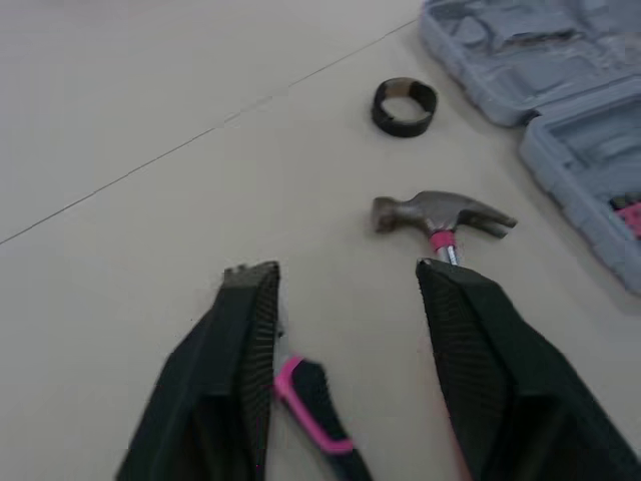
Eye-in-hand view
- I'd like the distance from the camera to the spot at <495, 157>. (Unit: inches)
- 9.7 inches
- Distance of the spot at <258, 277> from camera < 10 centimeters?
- Yes
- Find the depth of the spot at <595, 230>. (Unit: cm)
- 20.8 centimeters
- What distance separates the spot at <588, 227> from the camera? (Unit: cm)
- 21.2 centimeters
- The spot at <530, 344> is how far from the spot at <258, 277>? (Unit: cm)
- 5.3 centimeters
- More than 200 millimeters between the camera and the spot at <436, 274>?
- No
